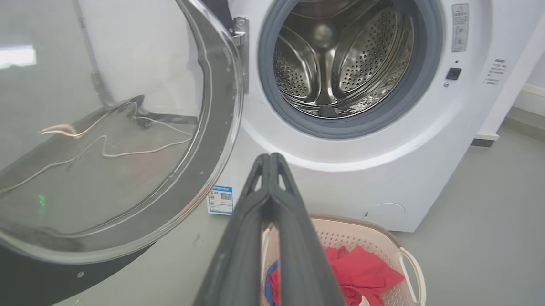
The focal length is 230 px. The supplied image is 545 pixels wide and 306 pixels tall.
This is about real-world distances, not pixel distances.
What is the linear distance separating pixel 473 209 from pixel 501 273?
243 mm

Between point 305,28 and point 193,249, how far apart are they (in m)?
0.74

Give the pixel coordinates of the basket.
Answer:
[411,268]

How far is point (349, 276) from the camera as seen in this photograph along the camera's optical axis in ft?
1.60

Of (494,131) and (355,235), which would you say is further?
(494,131)

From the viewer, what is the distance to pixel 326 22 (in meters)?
0.72

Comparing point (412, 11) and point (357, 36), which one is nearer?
point (412, 11)

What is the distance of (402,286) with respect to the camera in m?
0.46

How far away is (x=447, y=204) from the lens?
81.6cm

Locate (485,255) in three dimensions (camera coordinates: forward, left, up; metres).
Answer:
(0.655, -0.623, -0.300)

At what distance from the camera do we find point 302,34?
747 millimetres

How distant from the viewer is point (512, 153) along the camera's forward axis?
1100 millimetres

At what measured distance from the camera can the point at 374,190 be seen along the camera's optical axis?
1.939 ft

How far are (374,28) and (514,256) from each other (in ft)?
2.64

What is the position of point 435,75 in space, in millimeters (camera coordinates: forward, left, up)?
(437, -316, 150)

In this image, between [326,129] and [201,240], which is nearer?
[326,129]

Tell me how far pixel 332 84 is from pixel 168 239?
2.431 feet

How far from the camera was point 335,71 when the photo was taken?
0.82 meters
